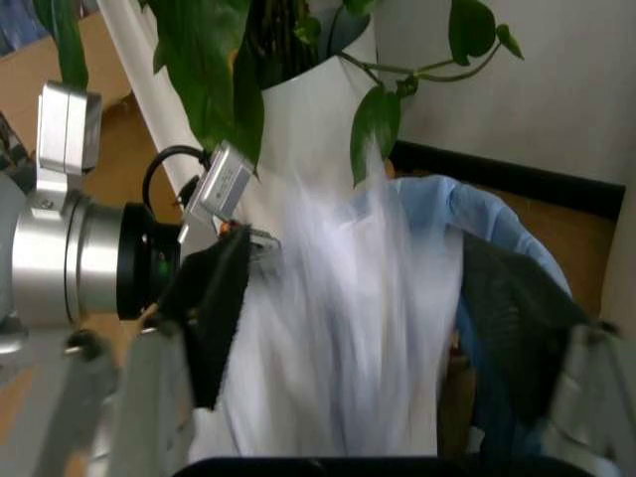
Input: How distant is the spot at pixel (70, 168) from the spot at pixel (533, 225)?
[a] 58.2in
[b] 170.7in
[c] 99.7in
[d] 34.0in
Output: d
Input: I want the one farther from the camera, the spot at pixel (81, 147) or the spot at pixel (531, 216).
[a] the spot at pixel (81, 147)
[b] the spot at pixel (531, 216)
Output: b
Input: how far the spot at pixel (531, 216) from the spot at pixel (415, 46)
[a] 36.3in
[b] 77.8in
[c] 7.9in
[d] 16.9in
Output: d
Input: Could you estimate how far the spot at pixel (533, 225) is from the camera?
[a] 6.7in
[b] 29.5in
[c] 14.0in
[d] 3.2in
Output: b
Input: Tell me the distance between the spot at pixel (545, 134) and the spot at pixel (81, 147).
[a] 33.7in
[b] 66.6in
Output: a
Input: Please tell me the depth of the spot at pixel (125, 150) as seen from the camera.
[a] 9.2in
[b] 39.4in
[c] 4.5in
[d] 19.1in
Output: b
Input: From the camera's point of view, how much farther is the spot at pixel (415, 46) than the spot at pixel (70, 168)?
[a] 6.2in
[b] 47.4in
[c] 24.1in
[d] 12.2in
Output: c
